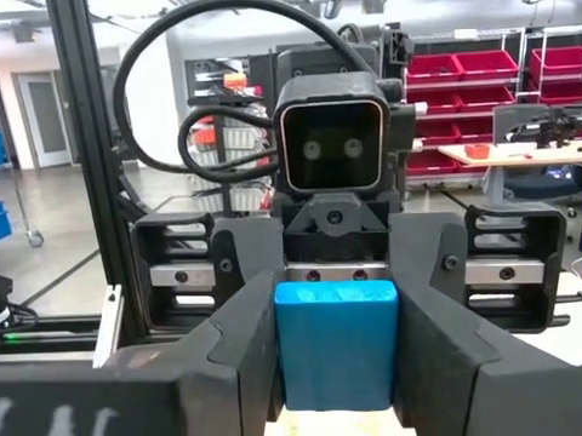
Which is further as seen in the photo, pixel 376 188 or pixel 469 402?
pixel 376 188

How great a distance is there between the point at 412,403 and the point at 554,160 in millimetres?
2372

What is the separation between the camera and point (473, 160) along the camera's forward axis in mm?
2166

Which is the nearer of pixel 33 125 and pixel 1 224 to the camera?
pixel 1 224

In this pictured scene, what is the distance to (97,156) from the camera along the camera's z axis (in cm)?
49.3

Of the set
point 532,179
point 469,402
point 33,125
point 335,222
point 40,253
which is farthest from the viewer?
point 33,125

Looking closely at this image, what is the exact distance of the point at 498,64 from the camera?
12.081 feet

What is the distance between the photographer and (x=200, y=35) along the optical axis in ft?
13.737

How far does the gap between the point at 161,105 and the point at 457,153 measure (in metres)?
3.221

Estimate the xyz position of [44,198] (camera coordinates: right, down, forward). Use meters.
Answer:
(-2.840, -0.230, 4.465)

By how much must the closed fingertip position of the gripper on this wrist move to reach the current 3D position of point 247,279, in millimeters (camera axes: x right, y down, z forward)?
(-26, 5, 42)

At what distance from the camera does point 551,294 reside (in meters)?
0.160

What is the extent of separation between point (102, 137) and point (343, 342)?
0.484 metres

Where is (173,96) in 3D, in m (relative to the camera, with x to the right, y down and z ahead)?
(-1.282, -1.334, 4.284)

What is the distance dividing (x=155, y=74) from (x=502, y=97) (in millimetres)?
3540

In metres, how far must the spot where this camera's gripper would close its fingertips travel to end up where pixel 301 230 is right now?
0.067

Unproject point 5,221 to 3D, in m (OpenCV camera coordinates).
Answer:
(-2.222, 0.023, 3.009)

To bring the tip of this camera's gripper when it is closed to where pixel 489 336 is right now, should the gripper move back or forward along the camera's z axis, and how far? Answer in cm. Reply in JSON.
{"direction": "back", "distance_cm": 4.2}

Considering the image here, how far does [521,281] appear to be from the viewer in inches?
6.33

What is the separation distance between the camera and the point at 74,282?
2.706m

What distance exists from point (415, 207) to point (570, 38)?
2182 mm

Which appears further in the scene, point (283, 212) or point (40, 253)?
point (40, 253)

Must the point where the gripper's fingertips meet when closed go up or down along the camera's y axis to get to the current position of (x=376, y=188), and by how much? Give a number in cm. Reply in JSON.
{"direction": "up", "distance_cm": 3.3}

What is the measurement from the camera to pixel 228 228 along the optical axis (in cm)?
15.8

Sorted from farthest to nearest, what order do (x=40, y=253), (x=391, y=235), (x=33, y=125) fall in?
(x=33, y=125) → (x=40, y=253) → (x=391, y=235)

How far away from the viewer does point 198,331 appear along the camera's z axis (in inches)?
2.73

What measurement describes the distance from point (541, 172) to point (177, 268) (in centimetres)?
322.5
